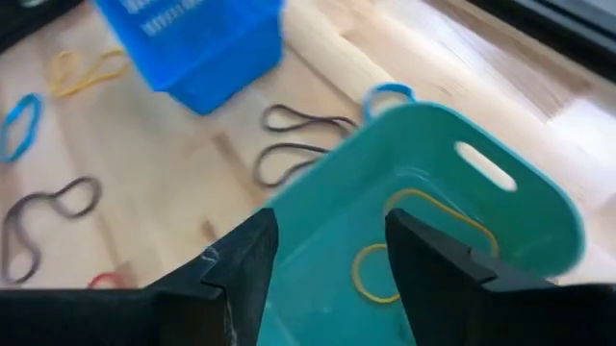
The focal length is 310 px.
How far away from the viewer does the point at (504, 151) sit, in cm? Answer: 14.1 cm
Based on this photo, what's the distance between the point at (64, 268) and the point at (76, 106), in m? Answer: 0.163 m
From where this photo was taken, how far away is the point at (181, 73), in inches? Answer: 8.3 in
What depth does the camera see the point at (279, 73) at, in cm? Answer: 26.8 cm
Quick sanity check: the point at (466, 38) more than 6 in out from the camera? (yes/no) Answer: yes
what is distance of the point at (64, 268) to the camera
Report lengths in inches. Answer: 9.2 in
